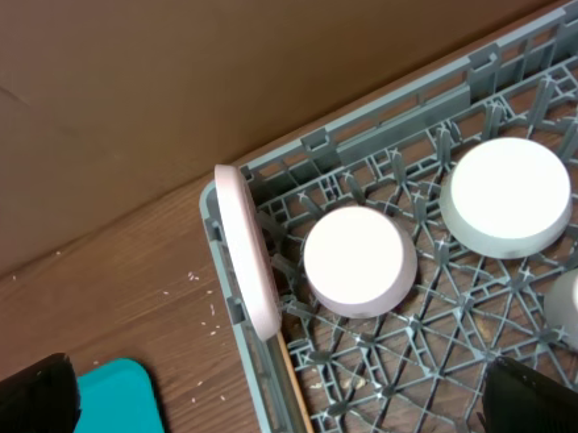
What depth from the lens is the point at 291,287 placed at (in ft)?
1.653

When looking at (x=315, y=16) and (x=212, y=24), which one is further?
(x=315, y=16)

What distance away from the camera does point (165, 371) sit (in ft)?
1.795

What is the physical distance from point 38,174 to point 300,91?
32.9 centimetres

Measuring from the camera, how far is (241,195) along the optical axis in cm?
37.4

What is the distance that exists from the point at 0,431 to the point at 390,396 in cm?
43.2

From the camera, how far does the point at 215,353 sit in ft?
1.745

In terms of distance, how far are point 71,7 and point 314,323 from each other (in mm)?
390

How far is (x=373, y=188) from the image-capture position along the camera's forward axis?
51.5 cm

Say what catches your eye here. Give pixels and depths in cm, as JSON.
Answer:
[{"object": "rack", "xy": [389, 370], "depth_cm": 45.2}]

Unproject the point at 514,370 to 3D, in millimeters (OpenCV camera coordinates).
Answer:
(45, 31, 85)

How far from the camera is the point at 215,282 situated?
1.846ft

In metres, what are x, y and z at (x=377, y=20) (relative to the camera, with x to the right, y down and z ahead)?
(0.093, -0.208, 0.454)

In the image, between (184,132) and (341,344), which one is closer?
(341,344)

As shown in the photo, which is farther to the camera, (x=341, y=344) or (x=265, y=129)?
(x=265, y=129)

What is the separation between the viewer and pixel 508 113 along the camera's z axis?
0.482 m

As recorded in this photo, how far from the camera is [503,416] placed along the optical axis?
0.088 meters

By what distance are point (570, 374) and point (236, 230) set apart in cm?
33.5
